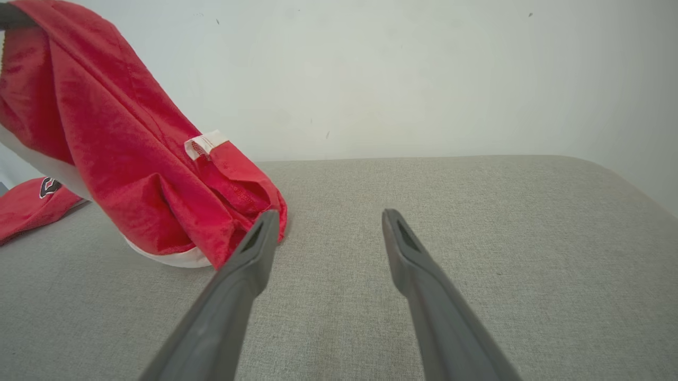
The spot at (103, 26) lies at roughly 19.1 centimeters from the camera.
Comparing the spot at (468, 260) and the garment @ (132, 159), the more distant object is the spot at (468, 260).
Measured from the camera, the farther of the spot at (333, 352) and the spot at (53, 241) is the spot at (53, 241).
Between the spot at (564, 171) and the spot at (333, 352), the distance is 41.0 centimeters.
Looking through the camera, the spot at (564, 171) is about 37.2 centimeters away.
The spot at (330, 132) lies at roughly 57.6 centimeters from the camera.
